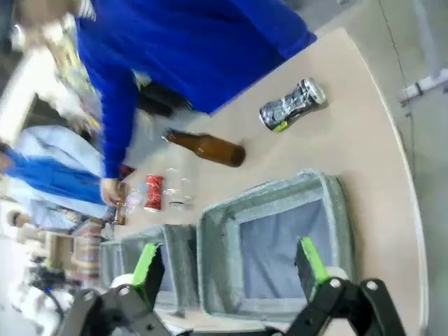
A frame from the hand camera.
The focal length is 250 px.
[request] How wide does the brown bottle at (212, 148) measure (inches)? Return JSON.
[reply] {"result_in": 1.9}
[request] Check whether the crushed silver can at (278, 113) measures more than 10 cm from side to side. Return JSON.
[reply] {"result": false}
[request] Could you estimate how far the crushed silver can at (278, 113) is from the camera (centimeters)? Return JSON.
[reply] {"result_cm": 47.4}
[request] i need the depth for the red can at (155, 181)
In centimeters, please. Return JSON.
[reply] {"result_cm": 85.2}
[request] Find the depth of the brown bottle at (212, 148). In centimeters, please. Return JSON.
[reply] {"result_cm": 52.6}
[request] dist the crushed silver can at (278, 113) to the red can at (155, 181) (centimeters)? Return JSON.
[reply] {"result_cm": 53.0}
